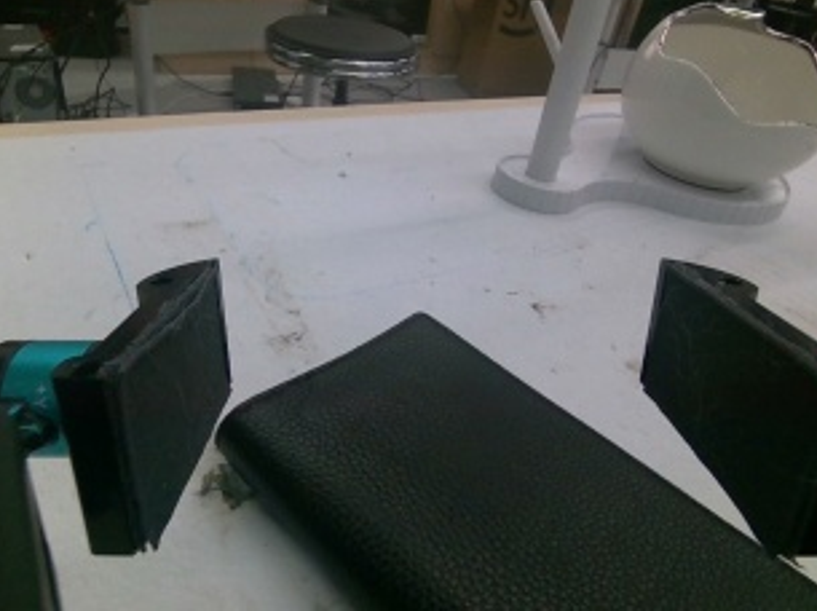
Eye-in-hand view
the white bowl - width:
5.0 inches
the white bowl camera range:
14.2 inches
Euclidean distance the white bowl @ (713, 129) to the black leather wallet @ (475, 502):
12.2 inches
